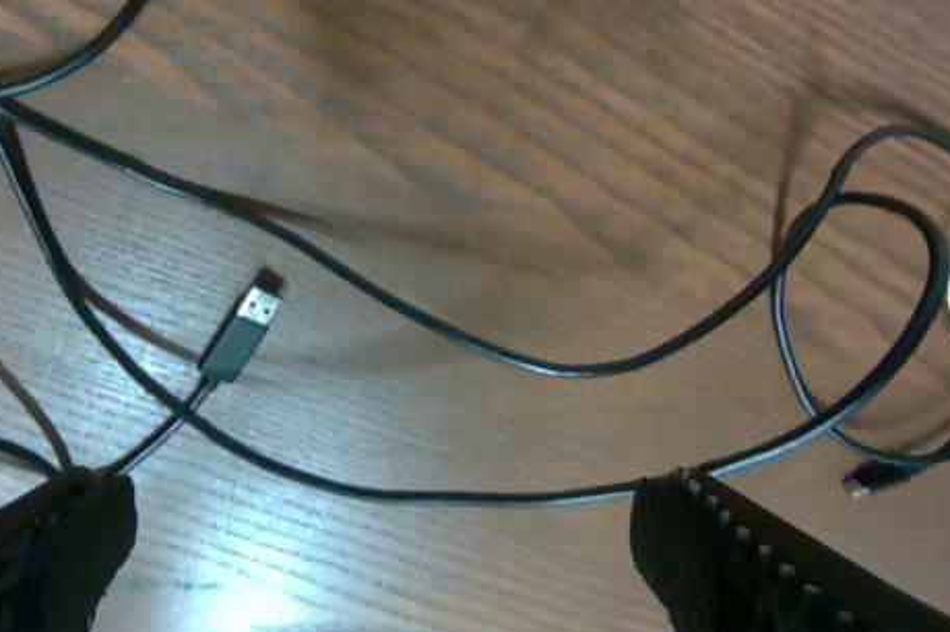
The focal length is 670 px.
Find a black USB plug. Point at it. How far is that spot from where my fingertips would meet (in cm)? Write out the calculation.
Where the fingertips would meet: at (380, 511), depth: about 9.5 cm
Black USB plug: at (242, 331), depth: about 24.4 cm
Ahead = object depth - fingertip depth = 24.4 - 9.5 = 14.9 cm
Right of the fingertips: about -5.1 cm
Down from the fingertips: about -1.3 cm
Total distance = sqrt(ahead^2 + right^2 + down^2) = sqrt(14.9^2 + (-5.1)^2 + (-1.3)^2) = 15.8 cm
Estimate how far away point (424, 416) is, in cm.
27.1
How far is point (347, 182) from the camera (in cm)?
24.6
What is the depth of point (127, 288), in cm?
24.5
